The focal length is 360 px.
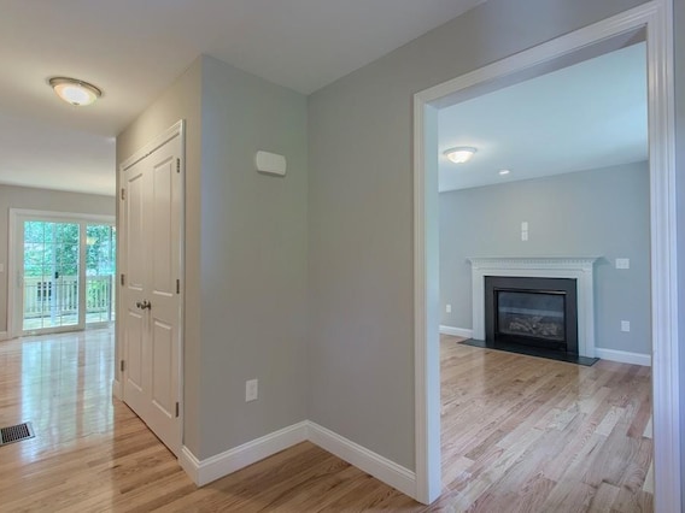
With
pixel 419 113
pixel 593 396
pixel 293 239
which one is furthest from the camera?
pixel 593 396

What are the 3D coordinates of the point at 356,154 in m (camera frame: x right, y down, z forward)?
(0.08, -0.62, 2.20)

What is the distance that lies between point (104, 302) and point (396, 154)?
22.3ft

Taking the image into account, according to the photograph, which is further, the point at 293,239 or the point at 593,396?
the point at 593,396

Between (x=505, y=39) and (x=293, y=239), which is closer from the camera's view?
(x=505, y=39)

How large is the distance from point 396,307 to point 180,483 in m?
1.51

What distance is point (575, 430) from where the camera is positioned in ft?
8.53

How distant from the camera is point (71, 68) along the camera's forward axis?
2.14 m

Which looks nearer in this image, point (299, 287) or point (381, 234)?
point (381, 234)

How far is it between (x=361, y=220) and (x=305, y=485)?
150cm

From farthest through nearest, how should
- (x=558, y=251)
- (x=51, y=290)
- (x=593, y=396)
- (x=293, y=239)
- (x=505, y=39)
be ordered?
1. (x=51, y=290)
2. (x=558, y=251)
3. (x=593, y=396)
4. (x=293, y=239)
5. (x=505, y=39)

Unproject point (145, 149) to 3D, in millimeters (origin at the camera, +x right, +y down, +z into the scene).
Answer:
(-1443, -780, 2632)

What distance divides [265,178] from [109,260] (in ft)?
19.3

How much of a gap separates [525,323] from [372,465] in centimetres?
396

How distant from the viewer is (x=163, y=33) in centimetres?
183

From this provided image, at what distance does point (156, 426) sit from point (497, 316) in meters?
4.61

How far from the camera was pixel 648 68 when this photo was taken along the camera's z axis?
1224 mm

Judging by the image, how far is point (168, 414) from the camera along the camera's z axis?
2.29 metres

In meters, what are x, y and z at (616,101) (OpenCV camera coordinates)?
(1.98, -1.12, 2.62)

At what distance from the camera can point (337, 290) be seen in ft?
7.61

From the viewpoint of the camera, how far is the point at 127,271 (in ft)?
9.82

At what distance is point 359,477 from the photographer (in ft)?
6.66

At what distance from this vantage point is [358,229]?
7.19 ft
